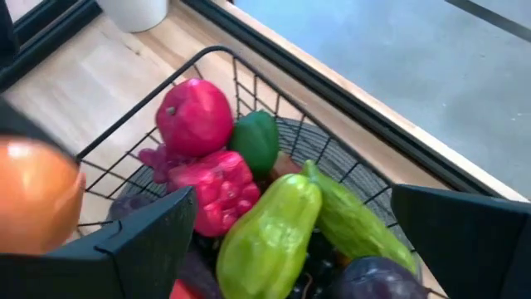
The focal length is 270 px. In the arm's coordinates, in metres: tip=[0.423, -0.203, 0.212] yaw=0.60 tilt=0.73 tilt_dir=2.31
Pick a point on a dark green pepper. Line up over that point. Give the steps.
Dark green pepper: at (256, 141)
Going straight down, the gripper lands at: (298, 219)
Offset right in the picture ≈ -0.035 m
Offset up in the picture ≈ 0.070 m
Picture right, in the arm's axes = (cos(yaw), sin(yaw)) = (cos(0.60), sin(0.60)) = (0.825, 0.565)
Picture up, in the arm's axes = (-sin(yaw), cos(yaw)) = (-0.565, 0.825)
Move = offset right × picture right + offset up × picture up = -0.035 × (0.825, 0.565) + 0.070 × (-0.565, 0.825) = (-0.068, 0.038) m
New position = tip + move = (0.423, -0.203) + (-0.068, 0.038) = (0.355, -0.165) m
Length of the move = √((-0.068)² + 0.038²) = 0.078 m
Lined up already (within 0.02 m)? 0.078 ≥ 0.02, so no
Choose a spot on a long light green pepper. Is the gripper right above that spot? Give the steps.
Long light green pepper: at (265, 237)
Going straight down, the gripper lands at: (298, 219)
Offset right in the picture ≈ -0.023 m
Offset up in the picture ≈ -0.012 m
Picture right, in the arm's axes = (cos(yaw), sin(yaw)) = (cos(0.60), sin(0.60)) = (0.825, 0.565)
Picture up, in the arm's axes = (-sin(yaw), cos(yaw)) = (-0.565, 0.825)
Move = offset right × picture right + offset up × picture up = -0.023 × (0.825, 0.565) + (-0.012) × (-0.565, 0.825) = (-0.012, -0.023) m
New position = tip + move = (0.423, -0.203) + (-0.012, -0.023) = (0.411, -0.226) m
Length of the move = √((-0.012)² + (-0.023)²) = 0.026 m
Lined up (within 0.02 m)? 0.026 ≥ 0.02, so no
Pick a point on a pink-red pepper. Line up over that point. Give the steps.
Pink-red pepper: at (217, 189)
Going straight down, the gripper lands at: (298, 219)
Offset right in the picture ≈ -0.063 m
Offset up in the picture ≈ 0.023 m
Picture right, in the arm's axes = (cos(yaw), sin(yaw)) = (cos(0.60), sin(0.60)) = (0.825, 0.565)
Picture up, in the arm's axes = (-sin(yaw), cos(yaw)) = (-0.565, 0.825)
Move = offset right × picture right + offset up × picture up = -0.063 × (0.825, 0.565) + 0.023 × (-0.565, 0.825) = (-0.065, -0.017) m
New position = tip + move = (0.423, -0.203) + (-0.065, -0.017) = (0.358, -0.220) m
Length of the move = √((-0.065)² + (-0.017)²) = 0.067 m
Lined up already (within 0.02 m)? 0.067 ≥ 0.02, so no
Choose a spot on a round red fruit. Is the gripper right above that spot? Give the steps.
Round red fruit: at (194, 116)
Going straight down, the gripper lands at: (298, 219)
Offset right in the picture ≈ -0.081 m
Offset up in the picture ≈ 0.081 m
Picture right, in the arm's axes = (cos(yaw), sin(yaw)) = (cos(0.60), sin(0.60)) = (0.825, 0.565)
Picture up, in the arm's axes = (-sin(yaw), cos(yaw)) = (-0.565, 0.825)
Move = offset right × picture right + offset up × picture up = -0.081 × (0.825, 0.565) + 0.081 × (-0.565, 0.825) = (-0.113, 0.021) m
New position = tip + move = (0.423, -0.203) + (-0.113, 0.021) = (0.310, -0.182) m
Length of the move = √((-0.113)² + 0.021²) = 0.115 m
Lined up (within 0.02 m)? 0.115 ≥ 0.02, so no
